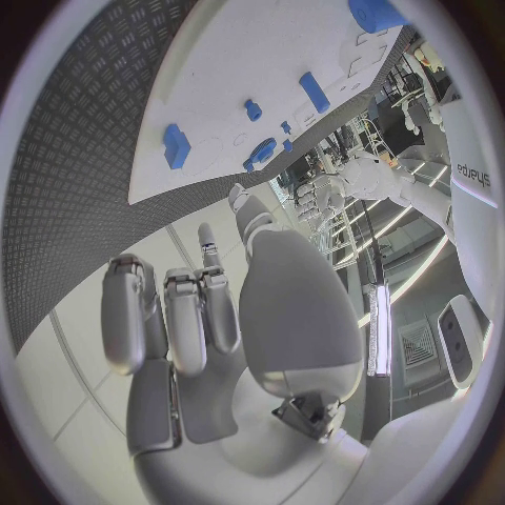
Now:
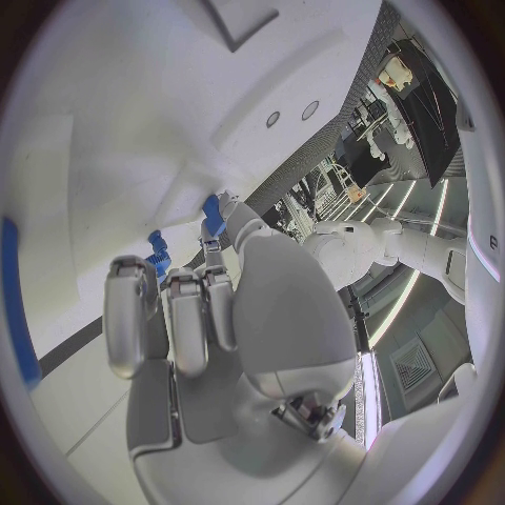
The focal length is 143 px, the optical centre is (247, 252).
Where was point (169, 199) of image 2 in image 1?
[301, 106]
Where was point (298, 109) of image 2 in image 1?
[350, 86]
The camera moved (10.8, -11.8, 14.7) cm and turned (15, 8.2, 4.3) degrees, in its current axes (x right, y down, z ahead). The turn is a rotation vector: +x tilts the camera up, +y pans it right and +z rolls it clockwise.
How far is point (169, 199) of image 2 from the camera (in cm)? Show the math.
In image 1: (301, 106)
Lens distortion: too large to triangulate
Depth by eye ≈ 9.5 cm
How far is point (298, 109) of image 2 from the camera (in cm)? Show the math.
In image 1: (350, 86)
Lens distortion: too large to triangulate
Depth by eye ≈ 9.3 cm
